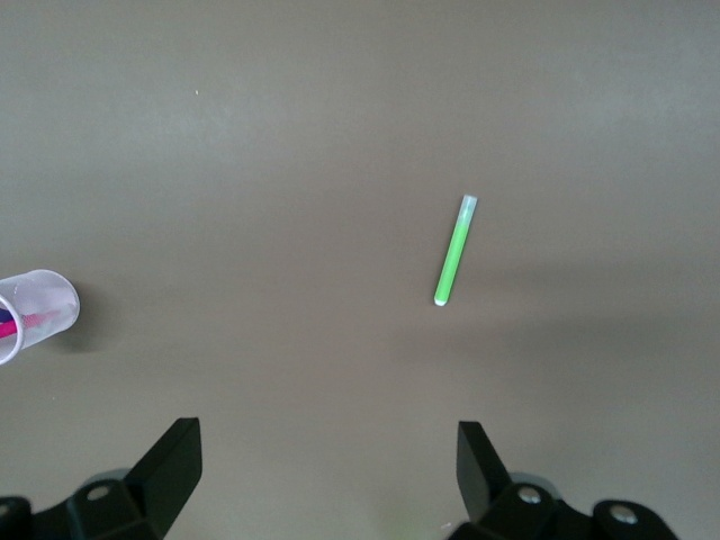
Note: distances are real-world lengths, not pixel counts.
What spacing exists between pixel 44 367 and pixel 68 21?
42.2cm

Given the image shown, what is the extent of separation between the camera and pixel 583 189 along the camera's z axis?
497 mm

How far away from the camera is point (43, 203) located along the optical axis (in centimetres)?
52.0

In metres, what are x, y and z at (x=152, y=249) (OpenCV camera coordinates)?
(-0.256, -0.028, 0.528)

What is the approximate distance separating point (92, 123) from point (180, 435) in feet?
1.63

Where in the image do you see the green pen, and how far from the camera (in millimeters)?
[456,251], 508 millimeters

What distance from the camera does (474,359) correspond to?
0.55m

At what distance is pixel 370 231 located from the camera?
51.5 centimetres

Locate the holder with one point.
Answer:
(44, 302)

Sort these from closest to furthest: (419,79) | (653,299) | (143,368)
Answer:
(419,79) → (653,299) → (143,368)

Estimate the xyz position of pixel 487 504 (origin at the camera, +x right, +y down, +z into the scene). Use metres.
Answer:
(0.033, 0.061, 0.113)

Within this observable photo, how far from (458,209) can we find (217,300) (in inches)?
12.31

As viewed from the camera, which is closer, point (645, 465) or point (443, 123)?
point (443, 123)

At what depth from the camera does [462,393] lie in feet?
1.83

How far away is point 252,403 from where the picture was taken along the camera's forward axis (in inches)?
22.40

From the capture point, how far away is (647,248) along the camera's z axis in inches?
20.02

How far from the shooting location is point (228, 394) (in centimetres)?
56.8

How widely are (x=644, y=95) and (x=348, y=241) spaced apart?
1.198 feet

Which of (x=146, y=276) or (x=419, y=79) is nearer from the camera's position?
(x=419, y=79)
